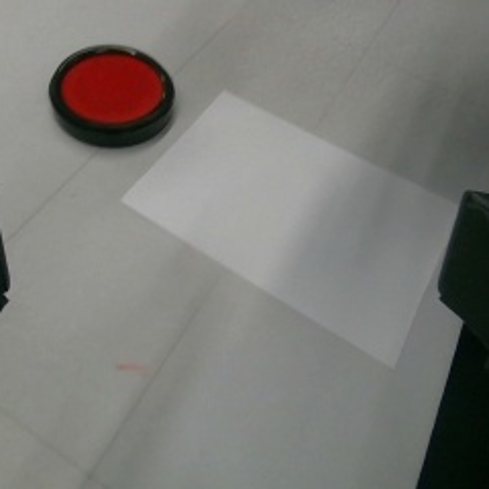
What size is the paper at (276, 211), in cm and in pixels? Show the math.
True size ~ 14.9 cm
Opposite edges: (163, 155), (425, 286)
Size in pixels = sqrt((425 - 163)**2 + (286 - 155)**2) = 293 px
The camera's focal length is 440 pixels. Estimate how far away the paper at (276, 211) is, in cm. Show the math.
Distance = focal length * true size / size in pixels = 440 * 14.9 / 293 = 22.4 cm
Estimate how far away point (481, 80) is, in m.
0.300
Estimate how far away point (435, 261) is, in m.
0.222
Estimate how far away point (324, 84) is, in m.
0.282
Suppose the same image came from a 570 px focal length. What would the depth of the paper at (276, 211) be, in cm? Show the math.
Distance = focal length * true size / size in pixels = 570 * 14.9 / 293 = 29.0 cm
